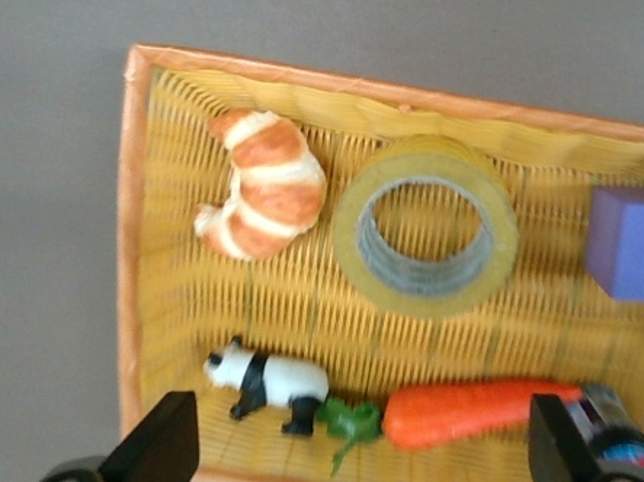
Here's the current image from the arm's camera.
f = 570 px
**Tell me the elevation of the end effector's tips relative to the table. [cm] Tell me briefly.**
I'd estimate 24.7 cm.

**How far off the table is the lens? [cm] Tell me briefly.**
It's 39.3 cm up.

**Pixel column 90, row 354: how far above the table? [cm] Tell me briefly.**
It's 0.0 cm up.

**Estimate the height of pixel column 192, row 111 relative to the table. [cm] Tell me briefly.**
Its height is 2.8 cm.

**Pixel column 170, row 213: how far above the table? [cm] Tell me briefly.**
It's 3.4 cm up.

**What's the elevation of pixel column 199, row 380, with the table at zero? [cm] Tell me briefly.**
Its height is 1.8 cm.

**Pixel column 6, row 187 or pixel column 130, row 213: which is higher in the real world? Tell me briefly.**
Pixel column 130, row 213 is higher.

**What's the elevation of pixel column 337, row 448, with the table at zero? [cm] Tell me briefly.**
Its height is 4.0 cm.

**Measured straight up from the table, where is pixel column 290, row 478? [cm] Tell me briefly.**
It's 6.2 cm up.

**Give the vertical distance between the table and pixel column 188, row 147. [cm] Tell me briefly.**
It's 2.6 cm up.

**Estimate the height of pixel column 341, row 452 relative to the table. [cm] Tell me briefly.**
It's 4.5 cm up.

